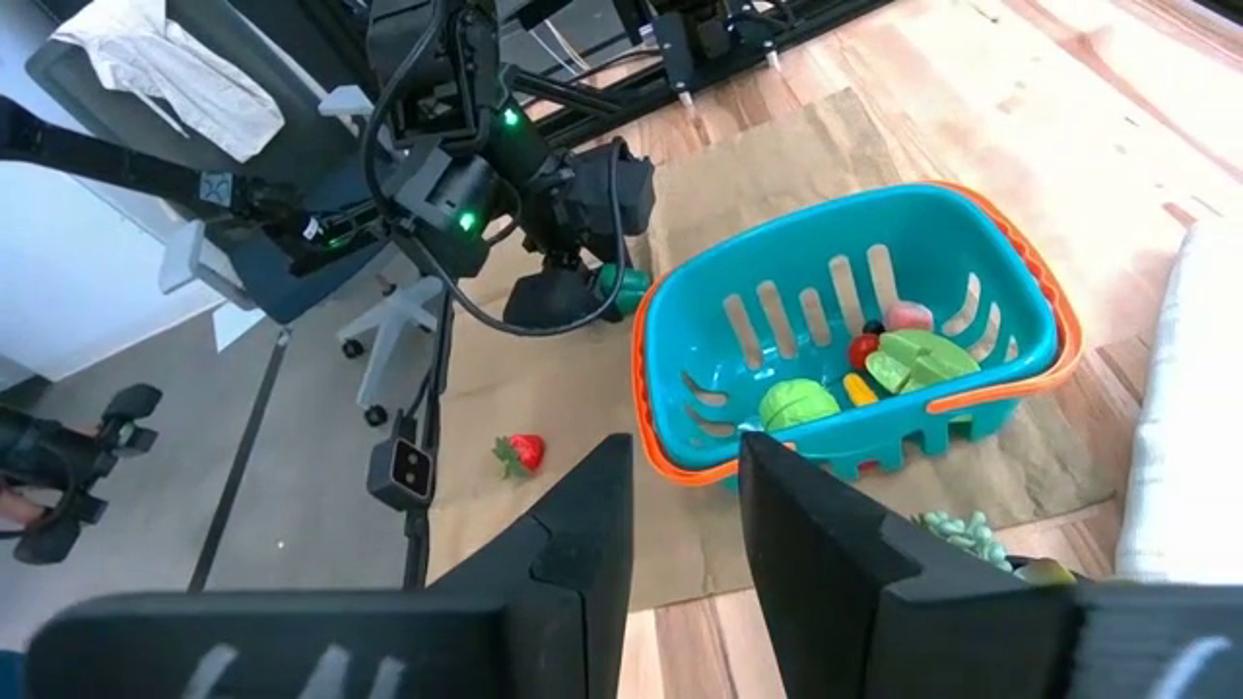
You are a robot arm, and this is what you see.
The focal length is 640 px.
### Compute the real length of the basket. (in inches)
roughly 9.6in

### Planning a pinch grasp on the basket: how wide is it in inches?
roughly 6.8in

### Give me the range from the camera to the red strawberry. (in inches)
roughly 19.9in

